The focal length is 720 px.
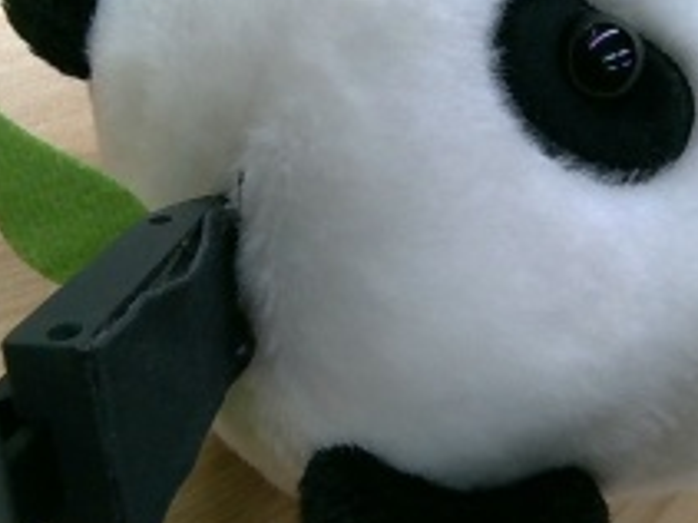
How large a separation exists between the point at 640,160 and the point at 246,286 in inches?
2.04

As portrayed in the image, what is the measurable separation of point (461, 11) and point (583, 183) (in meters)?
0.025

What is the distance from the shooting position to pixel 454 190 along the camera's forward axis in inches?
3.24

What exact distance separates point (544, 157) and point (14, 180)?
3.67 inches

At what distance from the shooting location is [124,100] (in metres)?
0.113

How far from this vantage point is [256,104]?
0.101 metres

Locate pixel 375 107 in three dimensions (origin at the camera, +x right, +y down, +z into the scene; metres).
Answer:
(0.003, -0.019, 0.087)

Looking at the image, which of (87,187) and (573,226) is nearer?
(573,226)

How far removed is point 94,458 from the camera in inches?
2.82

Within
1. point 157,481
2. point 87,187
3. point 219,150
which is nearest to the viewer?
point 157,481

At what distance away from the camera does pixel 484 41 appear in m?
0.082

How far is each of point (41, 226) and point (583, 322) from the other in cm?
9.4

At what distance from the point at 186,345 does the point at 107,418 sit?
0.015 metres

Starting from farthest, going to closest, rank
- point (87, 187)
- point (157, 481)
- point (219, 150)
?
point (87, 187) → point (219, 150) → point (157, 481)

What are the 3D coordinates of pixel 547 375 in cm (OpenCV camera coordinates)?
(2.4, 1.4, 8.4)

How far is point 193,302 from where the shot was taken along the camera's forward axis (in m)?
0.085

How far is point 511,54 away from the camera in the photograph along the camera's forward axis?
0.266ft

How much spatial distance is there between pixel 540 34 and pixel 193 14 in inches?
1.87

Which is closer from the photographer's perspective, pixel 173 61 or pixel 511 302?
pixel 511 302

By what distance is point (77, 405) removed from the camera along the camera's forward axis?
2.76 inches

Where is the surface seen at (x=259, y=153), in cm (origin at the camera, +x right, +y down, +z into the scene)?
(-1.1, -1.4, 9.2)

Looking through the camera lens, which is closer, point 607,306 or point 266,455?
point 607,306

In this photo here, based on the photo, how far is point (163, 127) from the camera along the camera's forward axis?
10.7 centimetres
